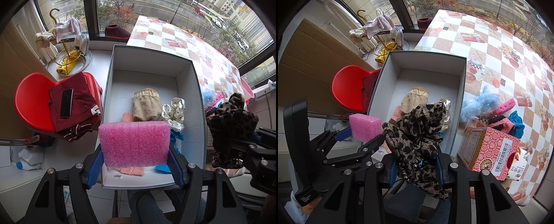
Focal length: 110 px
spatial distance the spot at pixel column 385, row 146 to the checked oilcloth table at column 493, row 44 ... 555 mm.
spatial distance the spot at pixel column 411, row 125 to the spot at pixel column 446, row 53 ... 328 mm.
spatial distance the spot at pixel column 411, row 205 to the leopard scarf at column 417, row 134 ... 352 mm.
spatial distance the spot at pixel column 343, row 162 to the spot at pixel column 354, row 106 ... 556 mm.
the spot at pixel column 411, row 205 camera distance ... 285 mm.
